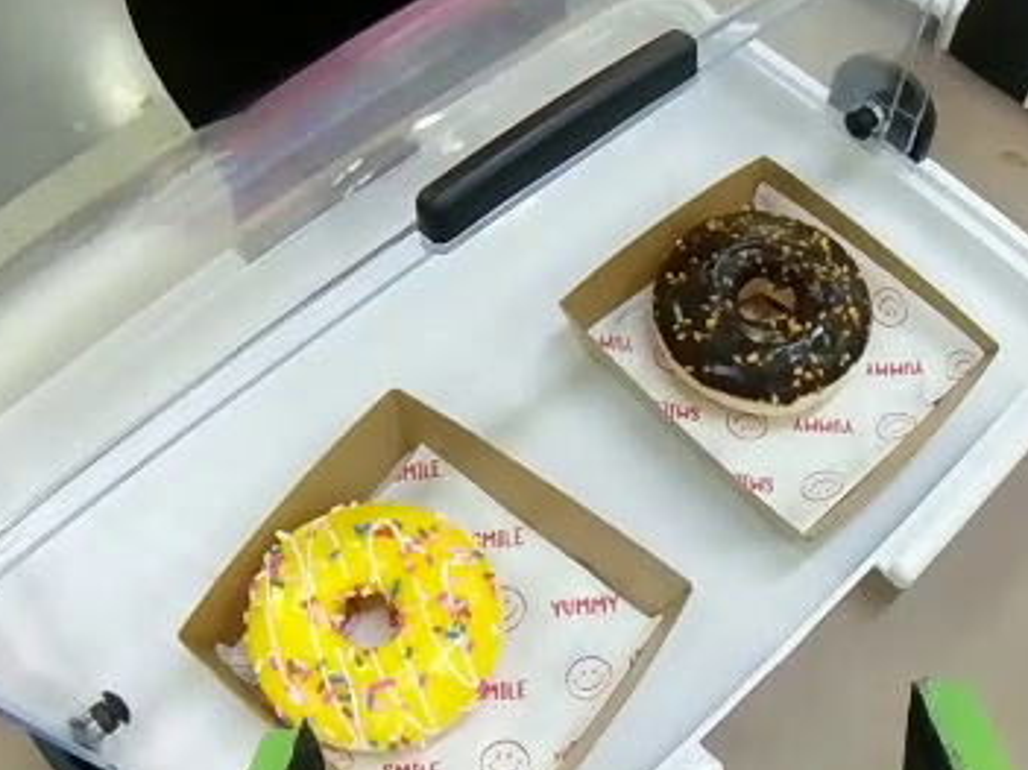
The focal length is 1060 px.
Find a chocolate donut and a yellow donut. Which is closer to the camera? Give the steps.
Chocolate donut: pixel (760, 300), depth ≈ 44.2 cm
Yellow donut: pixel (390, 695), depth ≈ 35.1 cm
Compare the depths: 35.1 < 44.2
Answer: yellow donut
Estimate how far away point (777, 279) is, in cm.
44.4
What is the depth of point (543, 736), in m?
0.38
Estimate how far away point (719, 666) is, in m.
0.39
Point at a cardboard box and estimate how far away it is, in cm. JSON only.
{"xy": [358, 464], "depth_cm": 41.0}
